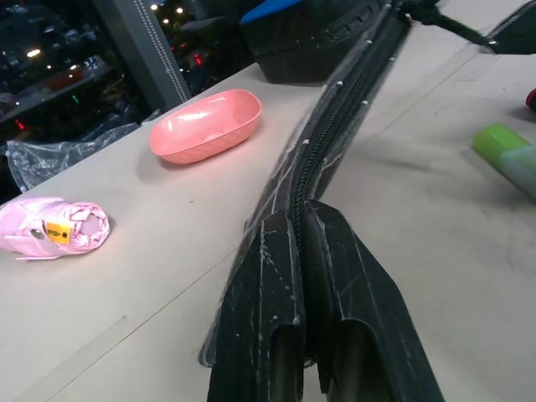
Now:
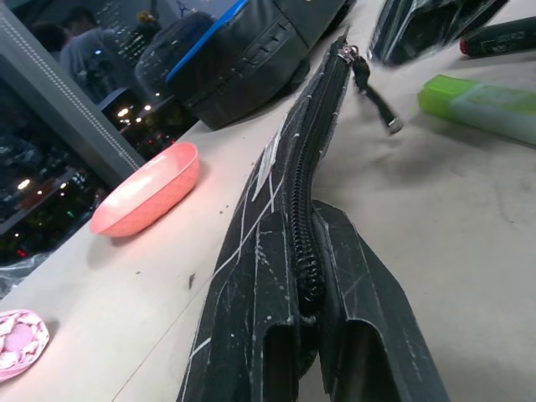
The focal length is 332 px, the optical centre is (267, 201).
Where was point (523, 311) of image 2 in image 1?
[498, 324]
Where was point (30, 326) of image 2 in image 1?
[98, 218]
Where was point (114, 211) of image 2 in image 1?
[169, 136]
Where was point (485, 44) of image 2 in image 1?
out of view
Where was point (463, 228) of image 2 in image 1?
[477, 258]
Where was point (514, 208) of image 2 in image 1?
[518, 256]
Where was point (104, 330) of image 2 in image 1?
[162, 241]
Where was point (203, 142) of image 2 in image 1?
[259, 92]
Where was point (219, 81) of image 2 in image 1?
[294, 42]
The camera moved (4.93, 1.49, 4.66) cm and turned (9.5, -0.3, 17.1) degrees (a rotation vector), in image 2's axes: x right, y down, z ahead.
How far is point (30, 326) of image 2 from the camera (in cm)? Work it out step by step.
Match in image 1: (98, 218)
Lens distortion: small
With the camera's turn undone = (98, 218) rotated by (-9.5, 0.3, -17.1) degrees = (115, 324)
Shift in x = 115 - 30 = 85 px
Pixels from centre = 115 - 267 = -152 px
Depth = (focal length · move right - pixels from centre · move ahead) / shift = (332 · 4.93 - (-152) · 4.66) / 85 = (1636.76 - (-708.32)) / 85 = 2345.08 / 85 = 27.6 cm
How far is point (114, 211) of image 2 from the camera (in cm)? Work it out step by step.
Match in image 1: (169, 136)
Lens distortion: small
With the camera's turn undone = (169, 136) rotated by (-9.5, 0.3, -17.1) degrees = (165, 222)
Shift in x = 165 - 114 = 51 px
Pixels from centre = 165 - 267 = -102 px
Depth = (focal length · move right - pixels from centre · move ahead) / shift = (332 · 4.93 - (-102) · 4.66) / 51 = (1636.76 - (-475.32)) / 51 = 2112.08 / 51 = 41.4 cm
